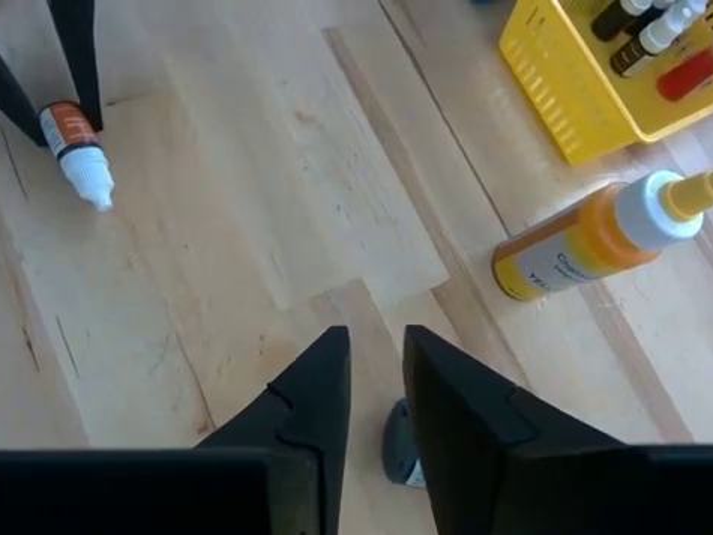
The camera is 9 in above the tabletop.
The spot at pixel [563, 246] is 2 in above the tabletop.
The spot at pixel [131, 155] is 0 in above the tabletop.
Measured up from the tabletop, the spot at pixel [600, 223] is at 3 in.
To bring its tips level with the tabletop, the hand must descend 5 in.
